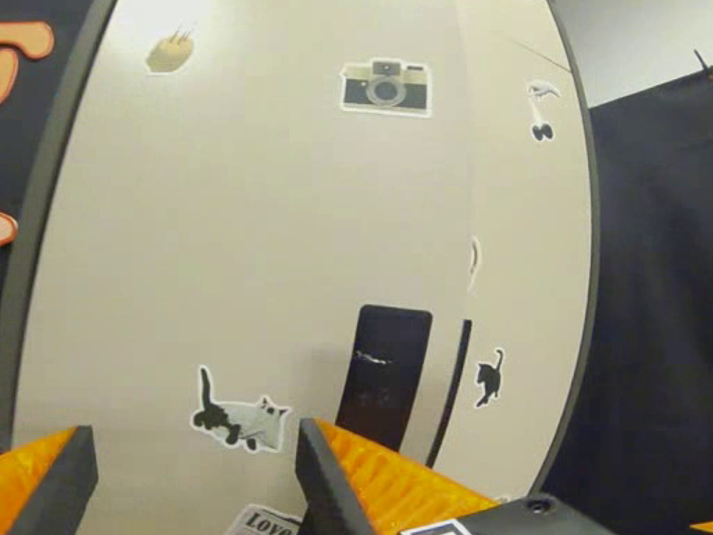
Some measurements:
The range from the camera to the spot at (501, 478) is 15.4 in.
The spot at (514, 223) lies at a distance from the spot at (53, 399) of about 16.0 in.
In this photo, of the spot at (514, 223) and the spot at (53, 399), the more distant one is the spot at (514, 223).
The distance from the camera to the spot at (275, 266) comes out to 10.7 in.
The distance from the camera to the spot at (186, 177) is 10.6 in.
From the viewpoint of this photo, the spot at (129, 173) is 10.2 in away.
